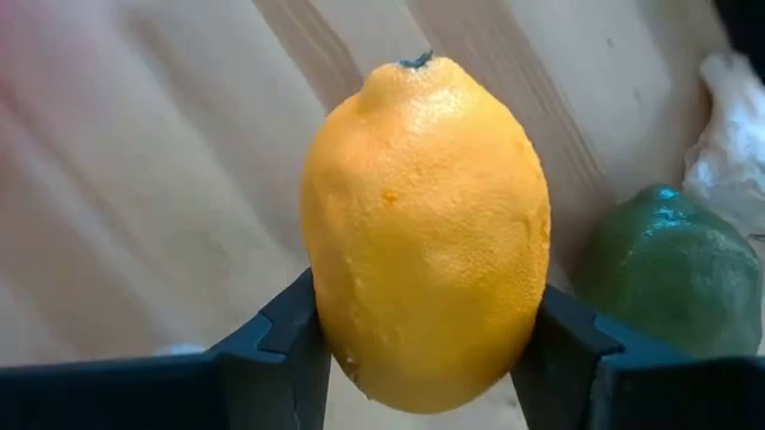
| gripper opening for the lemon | 49 millimeters |
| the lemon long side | 68 millimeters |
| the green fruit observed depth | 128 millimeters |
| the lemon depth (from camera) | 66 millimeters |
